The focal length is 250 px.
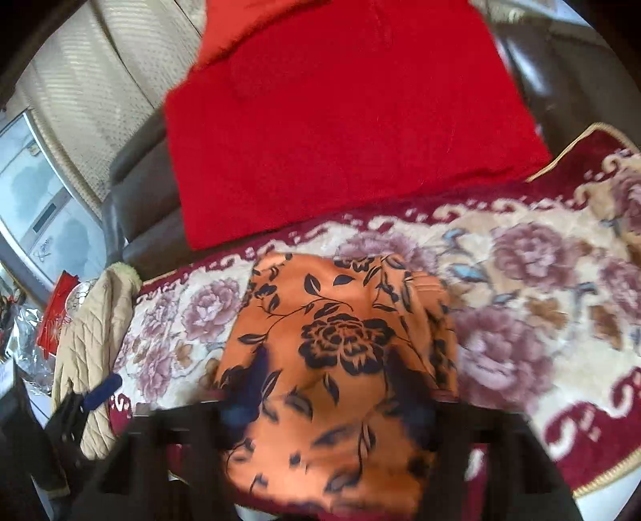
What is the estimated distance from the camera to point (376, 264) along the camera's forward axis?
0.820 ft

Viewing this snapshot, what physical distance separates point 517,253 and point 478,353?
0.15 m

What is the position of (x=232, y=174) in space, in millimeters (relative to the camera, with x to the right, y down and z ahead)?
(-208, -245, 494)

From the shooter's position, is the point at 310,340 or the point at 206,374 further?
the point at 206,374

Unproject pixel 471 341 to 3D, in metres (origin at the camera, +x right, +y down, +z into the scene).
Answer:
(0.145, 0.058, 0.207)

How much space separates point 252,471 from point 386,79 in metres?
0.60

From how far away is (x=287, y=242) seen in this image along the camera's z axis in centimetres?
42.1

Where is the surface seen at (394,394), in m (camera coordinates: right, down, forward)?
(0.048, 0.078, 0.153)

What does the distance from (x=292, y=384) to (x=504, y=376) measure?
0.629 feet

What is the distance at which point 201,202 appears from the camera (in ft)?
1.73

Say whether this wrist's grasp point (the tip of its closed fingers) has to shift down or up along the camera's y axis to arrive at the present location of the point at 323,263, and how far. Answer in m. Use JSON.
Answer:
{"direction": "up", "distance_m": 0.057}

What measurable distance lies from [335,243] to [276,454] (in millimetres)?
280

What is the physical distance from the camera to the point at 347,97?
378 millimetres

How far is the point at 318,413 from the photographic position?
0.16m

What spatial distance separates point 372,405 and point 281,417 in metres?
0.07

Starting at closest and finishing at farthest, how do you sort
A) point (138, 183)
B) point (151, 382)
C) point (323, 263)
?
1. point (323, 263)
2. point (151, 382)
3. point (138, 183)

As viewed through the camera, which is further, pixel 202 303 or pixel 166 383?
pixel 202 303

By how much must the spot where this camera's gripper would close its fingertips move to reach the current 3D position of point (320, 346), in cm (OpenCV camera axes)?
(-0.4, 1.4, 6.2)

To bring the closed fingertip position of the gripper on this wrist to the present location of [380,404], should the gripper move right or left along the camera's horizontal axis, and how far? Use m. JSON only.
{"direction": "right", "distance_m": 0.038}

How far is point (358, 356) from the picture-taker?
177 mm

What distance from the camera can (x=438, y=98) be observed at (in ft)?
1.08

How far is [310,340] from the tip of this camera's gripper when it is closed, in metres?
0.07

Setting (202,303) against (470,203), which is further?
(202,303)

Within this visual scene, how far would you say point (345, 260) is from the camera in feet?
0.91

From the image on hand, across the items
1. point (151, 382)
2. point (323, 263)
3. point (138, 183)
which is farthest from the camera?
point (138, 183)

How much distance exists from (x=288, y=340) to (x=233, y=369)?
6.3cm

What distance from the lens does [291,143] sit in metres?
0.44
